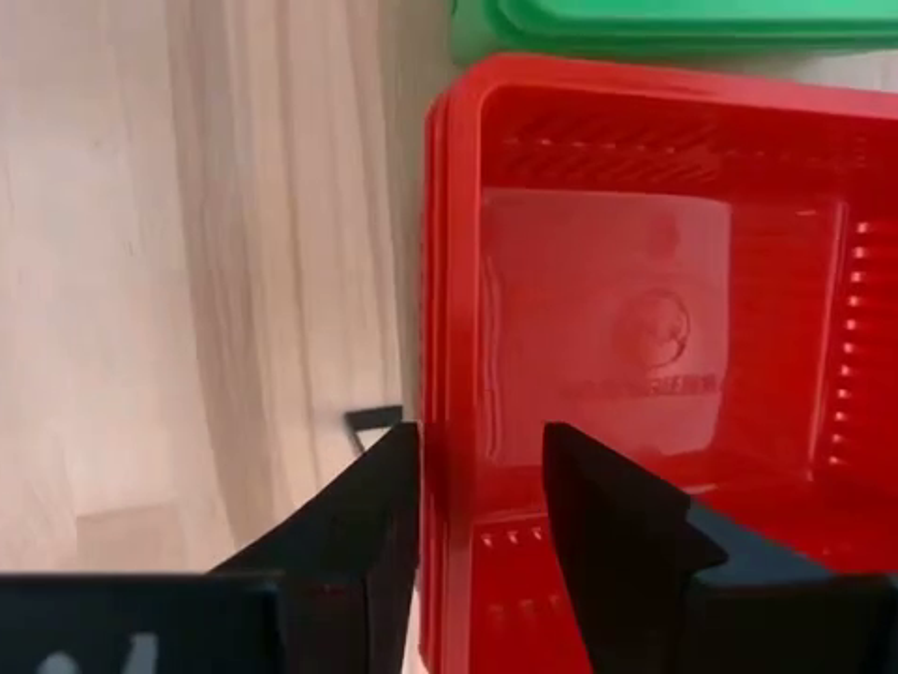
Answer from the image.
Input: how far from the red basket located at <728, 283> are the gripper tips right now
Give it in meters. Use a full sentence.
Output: The gap between the jaw tips and the red basket located at <728, 283> is about 0.161 meters.
